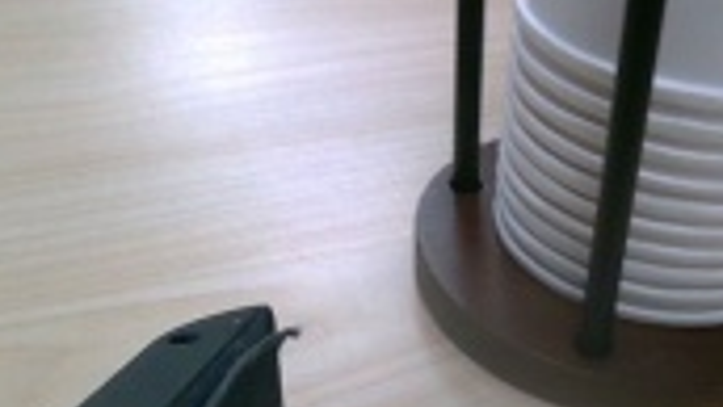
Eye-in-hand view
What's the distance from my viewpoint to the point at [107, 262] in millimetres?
~224 mm.
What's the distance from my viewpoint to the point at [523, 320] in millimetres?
~186 mm.
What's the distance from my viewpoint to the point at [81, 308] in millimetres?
~210 mm.
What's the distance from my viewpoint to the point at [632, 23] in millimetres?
~142 mm.
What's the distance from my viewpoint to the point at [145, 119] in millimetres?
~282 mm.
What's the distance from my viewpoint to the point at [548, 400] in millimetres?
~180 mm.
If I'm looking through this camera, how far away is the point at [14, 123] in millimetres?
~279 mm.
